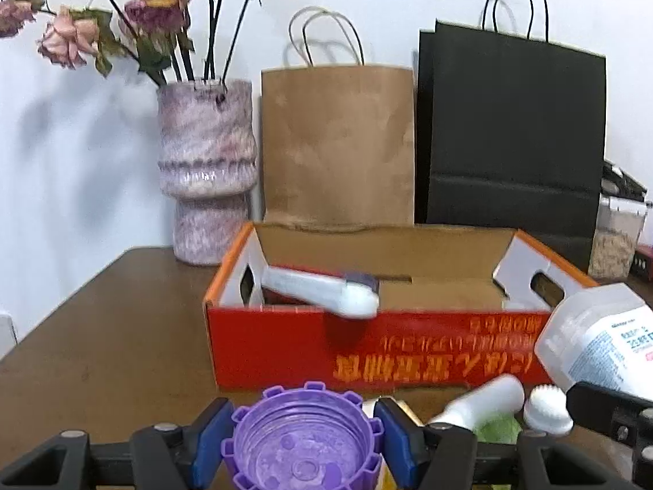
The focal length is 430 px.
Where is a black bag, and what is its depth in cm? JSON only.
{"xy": [508, 130], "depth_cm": 45.5}
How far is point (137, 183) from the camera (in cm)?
62.2
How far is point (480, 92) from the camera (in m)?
0.44
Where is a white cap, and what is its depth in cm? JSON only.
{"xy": [545, 416], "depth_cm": 25.2}
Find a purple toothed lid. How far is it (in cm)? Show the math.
Pixel: (304, 462)
Edges: (224, 462), (379, 445)
Apparent span = √((379 − 224)² + (462 − 445)²) = 156 px
Real span ≈ 4.7 cm
Distance = focal length × real span ÷ apparent span = 430 × 4.7 ÷ 156 = 13.0 cm
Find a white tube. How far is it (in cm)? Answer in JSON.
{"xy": [324, 289], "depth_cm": 27.4}
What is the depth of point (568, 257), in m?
0.51
